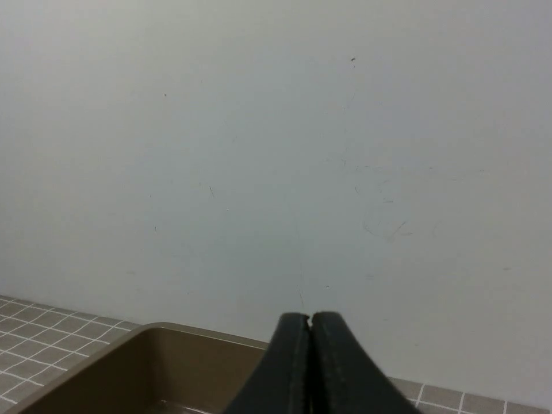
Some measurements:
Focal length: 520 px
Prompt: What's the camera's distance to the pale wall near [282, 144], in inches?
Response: Maybe 25.1 in.

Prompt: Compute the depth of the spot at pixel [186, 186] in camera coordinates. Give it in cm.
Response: 72.2 cm, roughly.

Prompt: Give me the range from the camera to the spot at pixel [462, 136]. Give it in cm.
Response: The camera is 54.3 cm from the spot at pixel [462, 136].

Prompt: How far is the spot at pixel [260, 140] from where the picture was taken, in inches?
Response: 25.6 in from the camera.

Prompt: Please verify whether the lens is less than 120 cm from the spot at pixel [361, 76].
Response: Yes

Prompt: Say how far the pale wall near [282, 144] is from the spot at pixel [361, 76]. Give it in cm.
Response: Best guess: 12.7 cm.

